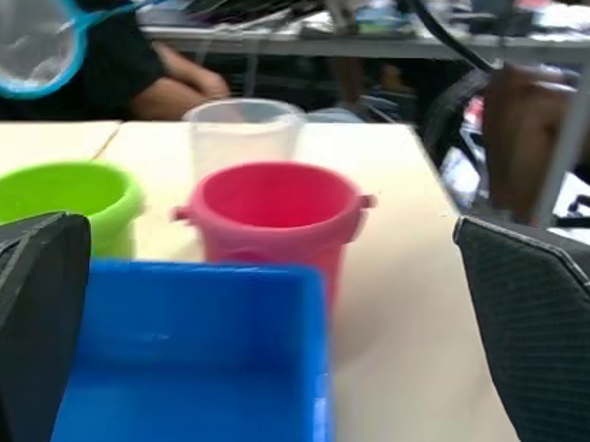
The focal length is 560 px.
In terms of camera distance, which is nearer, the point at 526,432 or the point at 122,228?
the point at 526,432

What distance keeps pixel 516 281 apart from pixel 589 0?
38.9 centimetres

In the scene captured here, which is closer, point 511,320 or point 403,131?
point 511,320

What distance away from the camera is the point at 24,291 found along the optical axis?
63 millimetres

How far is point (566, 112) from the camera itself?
4.001ft

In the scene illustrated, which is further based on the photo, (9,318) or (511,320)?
(511,320)

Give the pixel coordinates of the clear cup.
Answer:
(240, 138)

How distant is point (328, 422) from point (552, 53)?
112.1 centimetres

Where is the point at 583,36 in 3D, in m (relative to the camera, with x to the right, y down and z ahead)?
(0.553, -0.355, 1.156)

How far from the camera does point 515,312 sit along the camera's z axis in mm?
84

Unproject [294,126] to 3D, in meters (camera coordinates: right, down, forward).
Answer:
(-0.002, -0.067, 0.407)

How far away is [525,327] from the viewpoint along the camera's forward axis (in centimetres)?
8.2

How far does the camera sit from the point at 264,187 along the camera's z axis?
39.1 centimetres

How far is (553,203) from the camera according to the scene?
1.308m

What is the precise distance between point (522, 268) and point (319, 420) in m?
0.145

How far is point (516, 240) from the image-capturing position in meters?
0.085

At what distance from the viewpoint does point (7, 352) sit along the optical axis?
58mm
